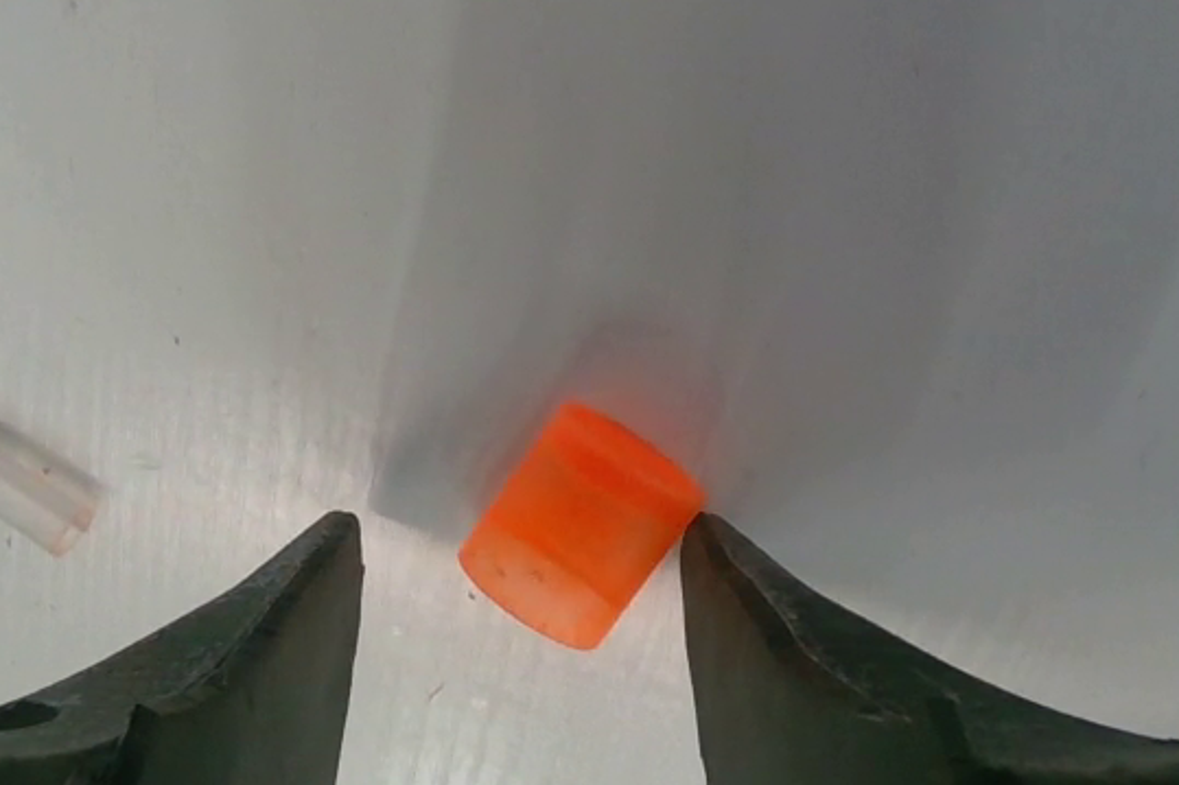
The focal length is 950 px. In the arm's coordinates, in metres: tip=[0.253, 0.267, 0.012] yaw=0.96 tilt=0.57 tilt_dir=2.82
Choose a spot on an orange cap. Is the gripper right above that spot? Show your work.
Orange cap: at (591, 510)
Spot straight below the gripper: (522, 529)
Offset right in the picture: about 0.011 m
Offset up in the picture: about 0.007 m
Picture right, in the arm's axes = (cos(yaw), sin(yaw)) = (cos(0.96), sin(0.96)) = (0.574, 0.819)
Picture up, in the arm's axes = (-sin(yaw), cos(yaw)) = (-0.819, 0.574)
Move = offset right * picture right + offset up * picture up = 0.011 * (0.574, 0.819) + 0.007 * (-0.819, 0.574) = (0.001, 0.013) m
New position = tip + move = (0.253, 0.267) + (0.001, 0.013) = (0.254, 0.280) m
Distance to move = sqrt(0.001^2 + 0.013^2) = 0.013 m
Lined up (within 0.02 m)? 0.013 < 0.02, so yes
